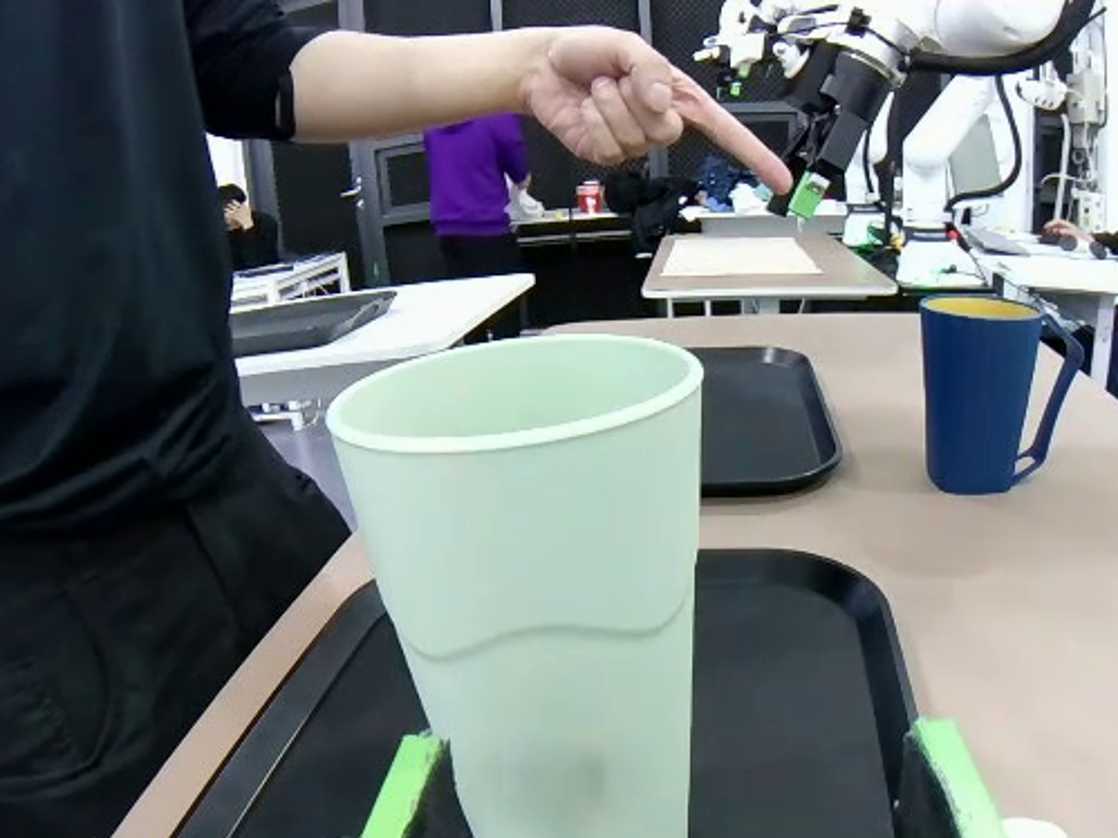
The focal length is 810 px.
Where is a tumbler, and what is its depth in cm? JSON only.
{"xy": [547, 646], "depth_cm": 17.2}
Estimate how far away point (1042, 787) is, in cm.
26.6
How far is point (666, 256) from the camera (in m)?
2.202
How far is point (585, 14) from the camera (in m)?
3.919
